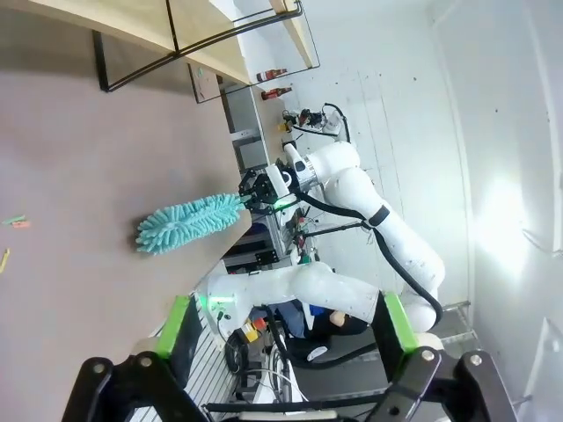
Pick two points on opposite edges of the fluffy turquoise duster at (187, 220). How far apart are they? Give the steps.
Physical size ≈ 6.8 cm
Endpoints: (181, 204), (195, 238)
Size in the image = sqrt((195 - 181)^2 + (238 - 204)^2) = 37 px
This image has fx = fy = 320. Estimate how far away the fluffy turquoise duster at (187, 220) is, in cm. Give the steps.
Distance from the camera = focal length * physical size / size in the image = 320 * 6.8 / 37 = 58.8 cm
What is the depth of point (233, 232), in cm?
94.9
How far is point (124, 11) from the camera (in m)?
0.308
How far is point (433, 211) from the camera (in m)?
2.921
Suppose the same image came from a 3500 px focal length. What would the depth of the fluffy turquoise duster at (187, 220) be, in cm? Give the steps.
Distance from the camera = focal length * physical size / size in the image = 3500 * 6.8 / 37 = 643.2 cm
